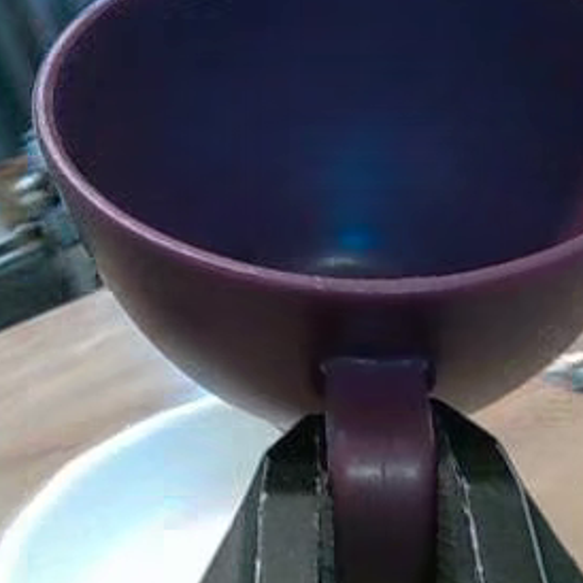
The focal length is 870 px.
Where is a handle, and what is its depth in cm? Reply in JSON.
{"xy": [377, 409], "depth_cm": 9.5}
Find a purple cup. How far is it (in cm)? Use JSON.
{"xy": [364, 171], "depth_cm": 17.2}
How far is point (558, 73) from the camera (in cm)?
14.5
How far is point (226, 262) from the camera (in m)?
0.096
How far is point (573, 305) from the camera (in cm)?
10.5
